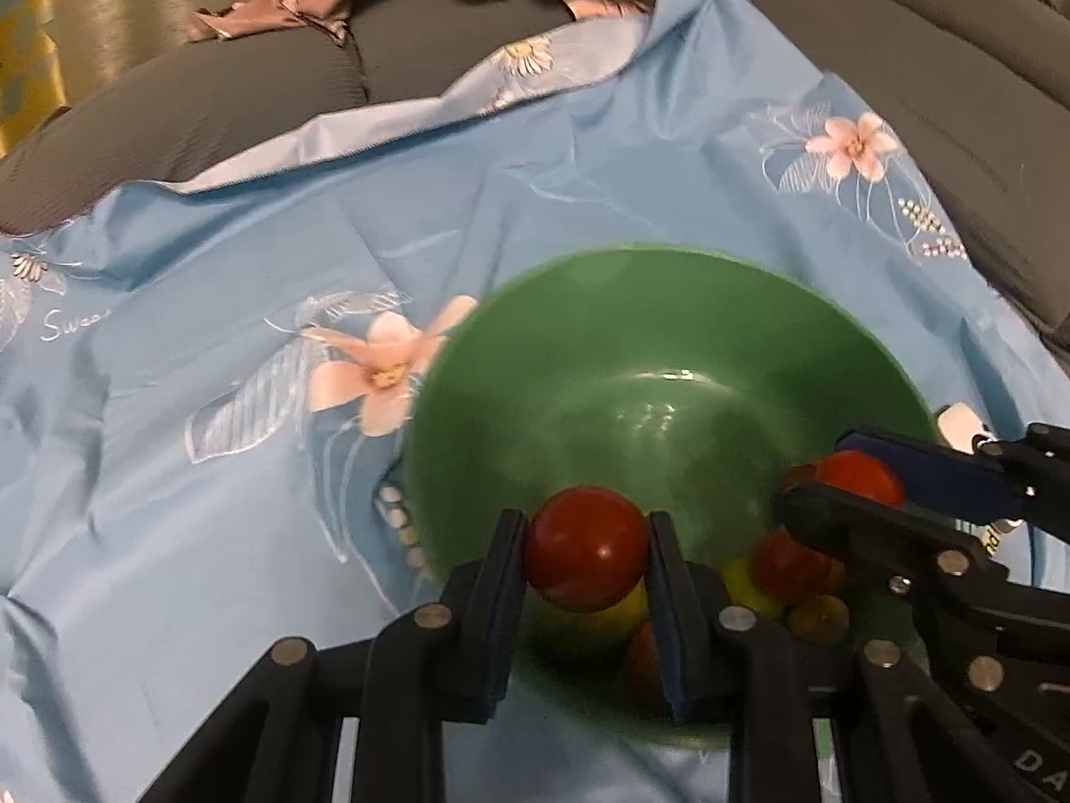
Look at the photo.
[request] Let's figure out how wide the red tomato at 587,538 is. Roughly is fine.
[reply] 0.03 meters.
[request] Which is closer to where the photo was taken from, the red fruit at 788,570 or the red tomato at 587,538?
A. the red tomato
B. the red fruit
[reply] A
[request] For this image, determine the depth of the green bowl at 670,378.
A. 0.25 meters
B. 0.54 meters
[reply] A
